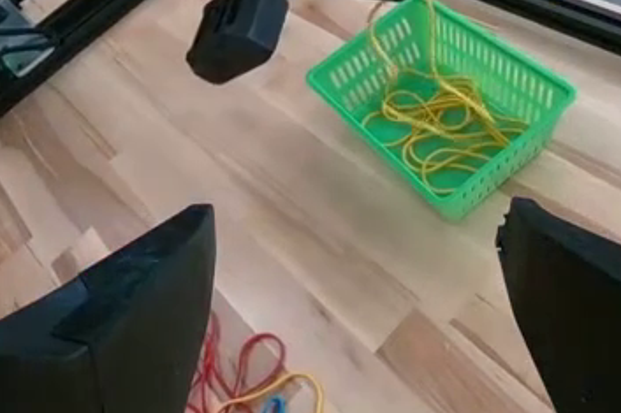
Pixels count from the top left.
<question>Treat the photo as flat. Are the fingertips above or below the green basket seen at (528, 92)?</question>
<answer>Below</answer>
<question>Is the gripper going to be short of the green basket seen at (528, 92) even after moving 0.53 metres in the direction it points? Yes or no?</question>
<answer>No</answer>
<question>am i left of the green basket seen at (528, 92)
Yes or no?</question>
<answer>Yes</answer>
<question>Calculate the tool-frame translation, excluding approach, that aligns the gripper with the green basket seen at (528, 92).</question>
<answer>Right by 0.134 metres, then down by 0.054 metres</answer>
